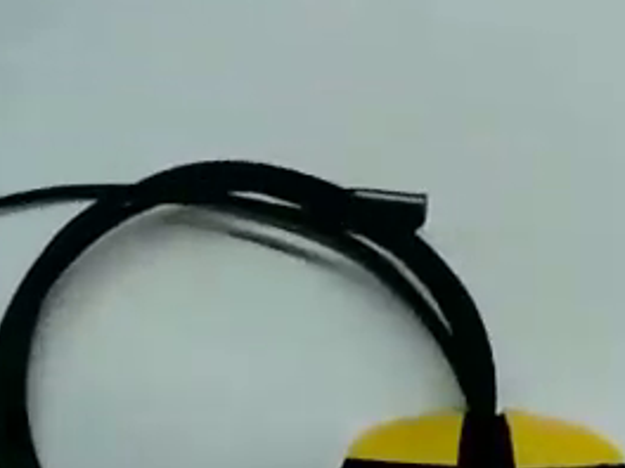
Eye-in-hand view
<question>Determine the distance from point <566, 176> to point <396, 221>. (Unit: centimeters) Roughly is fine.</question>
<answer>8 centimeters</answer>
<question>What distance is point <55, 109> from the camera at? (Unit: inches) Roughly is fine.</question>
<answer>8 inches</answer>
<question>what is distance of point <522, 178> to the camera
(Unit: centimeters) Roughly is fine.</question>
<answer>18 centimeters</answer>
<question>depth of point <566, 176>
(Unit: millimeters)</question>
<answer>179 millimeters</answer>
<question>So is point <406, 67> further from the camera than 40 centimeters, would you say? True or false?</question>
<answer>False</answer>
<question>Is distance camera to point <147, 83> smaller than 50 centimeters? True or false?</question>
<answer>True</answer>
